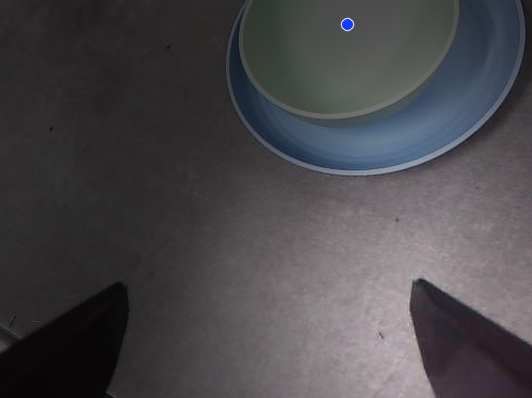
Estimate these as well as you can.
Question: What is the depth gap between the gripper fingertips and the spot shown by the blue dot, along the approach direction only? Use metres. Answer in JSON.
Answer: {"result_m": 0.283}

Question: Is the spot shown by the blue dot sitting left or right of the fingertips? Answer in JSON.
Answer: {"result": "right"}

